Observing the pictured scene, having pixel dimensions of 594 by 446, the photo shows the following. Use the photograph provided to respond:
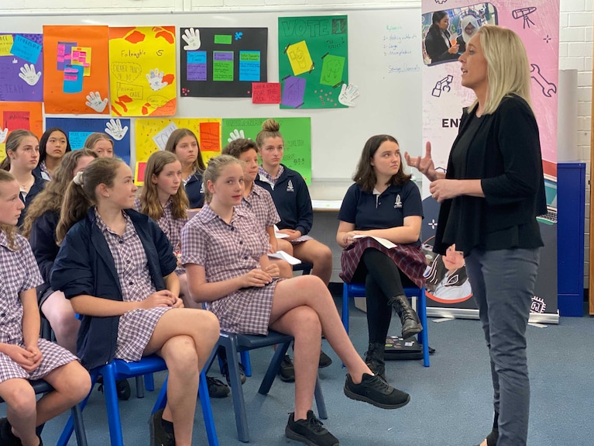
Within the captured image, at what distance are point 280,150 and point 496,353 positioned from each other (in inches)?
86.0

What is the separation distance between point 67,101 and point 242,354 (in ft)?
8.71

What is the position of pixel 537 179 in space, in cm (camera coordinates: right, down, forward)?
(68, -12, 206)

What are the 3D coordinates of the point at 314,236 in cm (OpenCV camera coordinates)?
(13, 9, 516)

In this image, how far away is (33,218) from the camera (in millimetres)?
2924

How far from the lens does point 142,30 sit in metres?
5.07

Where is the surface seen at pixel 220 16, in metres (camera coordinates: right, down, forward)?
(-0.53, -1.42, 5.00)

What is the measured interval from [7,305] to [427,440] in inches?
60.1

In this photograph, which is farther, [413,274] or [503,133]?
[413,274]

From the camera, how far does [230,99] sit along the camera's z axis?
504 cm

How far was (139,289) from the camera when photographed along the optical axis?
251 cm

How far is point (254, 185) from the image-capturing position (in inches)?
144

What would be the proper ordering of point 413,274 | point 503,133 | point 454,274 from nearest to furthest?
1. point 503,133
2. point 413,274
3. point 454,274

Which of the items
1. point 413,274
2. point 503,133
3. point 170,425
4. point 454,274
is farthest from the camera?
point 454,274

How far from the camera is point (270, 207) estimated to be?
11.7 ft

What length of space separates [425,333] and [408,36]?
2.15 metres

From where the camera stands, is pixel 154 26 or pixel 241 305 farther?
pixel 154 26

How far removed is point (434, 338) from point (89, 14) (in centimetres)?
325

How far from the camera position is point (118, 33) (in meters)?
5.10

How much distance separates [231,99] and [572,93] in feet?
7.29

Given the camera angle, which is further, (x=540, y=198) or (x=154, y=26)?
(x=154, y=26)

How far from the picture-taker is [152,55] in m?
5.07

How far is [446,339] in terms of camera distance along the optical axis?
4049 mm
